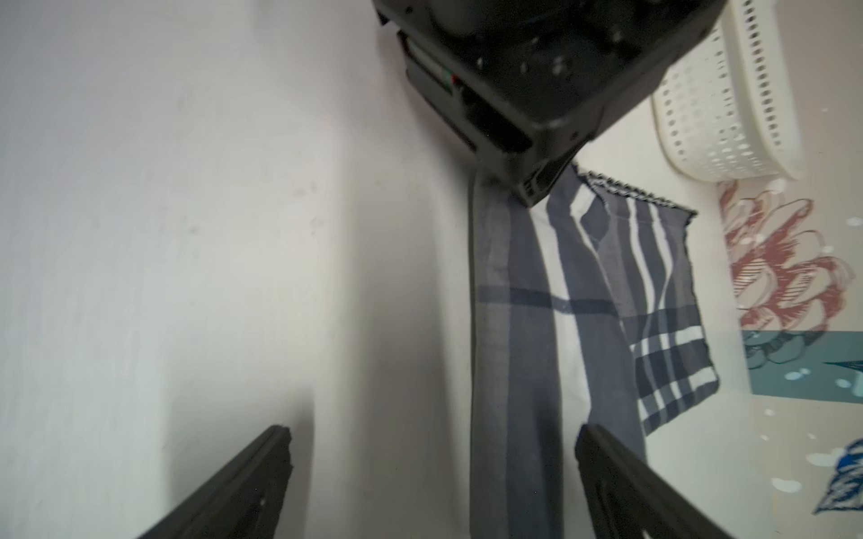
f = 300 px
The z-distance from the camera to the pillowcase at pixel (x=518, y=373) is 13.7 cm.
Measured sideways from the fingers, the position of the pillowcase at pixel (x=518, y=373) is 3.8 cm right.
